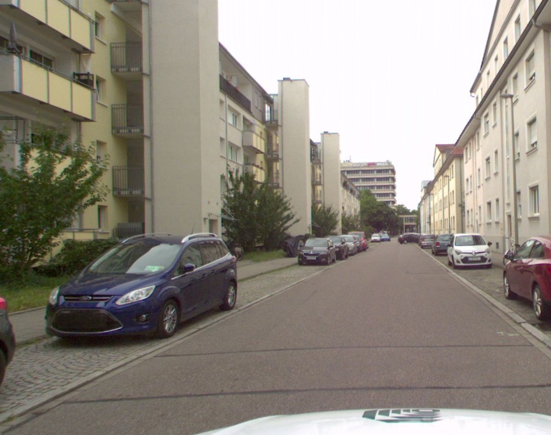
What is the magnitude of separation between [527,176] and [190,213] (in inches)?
621

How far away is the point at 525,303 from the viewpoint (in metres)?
8.67

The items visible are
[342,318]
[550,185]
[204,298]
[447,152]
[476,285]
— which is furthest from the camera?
[447,152]

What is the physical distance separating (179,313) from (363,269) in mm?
12659

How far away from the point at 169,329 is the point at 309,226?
1498 inches

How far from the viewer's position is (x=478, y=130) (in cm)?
3611

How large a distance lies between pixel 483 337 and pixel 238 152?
36.0 m

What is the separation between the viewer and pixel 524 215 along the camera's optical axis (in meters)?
21.3

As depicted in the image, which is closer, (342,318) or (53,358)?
(53,358)

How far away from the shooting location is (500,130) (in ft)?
86.5

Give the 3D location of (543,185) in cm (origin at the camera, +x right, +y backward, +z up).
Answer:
(1133, -1811, 136)

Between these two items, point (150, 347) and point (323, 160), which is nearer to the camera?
point (150, 347)

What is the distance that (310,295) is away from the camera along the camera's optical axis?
487 inches

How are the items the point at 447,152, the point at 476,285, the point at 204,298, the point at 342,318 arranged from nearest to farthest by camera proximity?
the point at 342,318, the point at 204,298, the point at 476,285, the point at 447,152

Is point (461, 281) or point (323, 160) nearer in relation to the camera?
point (461, 281)

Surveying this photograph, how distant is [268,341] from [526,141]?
19.0 metres

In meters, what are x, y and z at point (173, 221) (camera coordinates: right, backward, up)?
(-4.09, -22.48, -0.20)

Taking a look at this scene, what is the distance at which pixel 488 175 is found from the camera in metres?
31.3

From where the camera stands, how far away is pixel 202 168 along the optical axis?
2281 cm

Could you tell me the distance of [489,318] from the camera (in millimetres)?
7537

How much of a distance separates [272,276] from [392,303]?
384 inches

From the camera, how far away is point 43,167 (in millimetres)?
15607

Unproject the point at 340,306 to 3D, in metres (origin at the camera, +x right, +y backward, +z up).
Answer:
(1.40, -9.84, -1.84)
